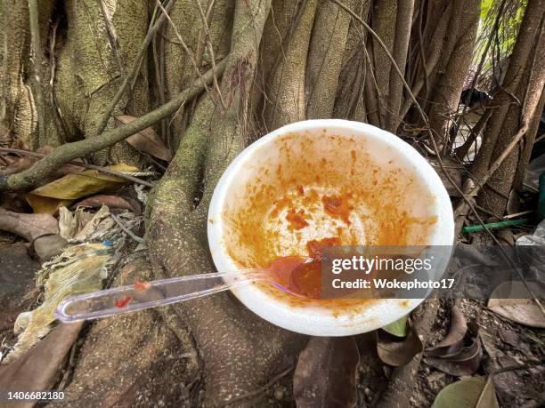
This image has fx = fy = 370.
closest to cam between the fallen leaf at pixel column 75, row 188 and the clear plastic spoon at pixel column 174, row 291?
The clear plastic spoon

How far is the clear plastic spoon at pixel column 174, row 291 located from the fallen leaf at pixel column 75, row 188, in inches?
Roughly 5.3 in

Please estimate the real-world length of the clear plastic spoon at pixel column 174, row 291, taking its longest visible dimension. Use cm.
Roughly 14.8 cm

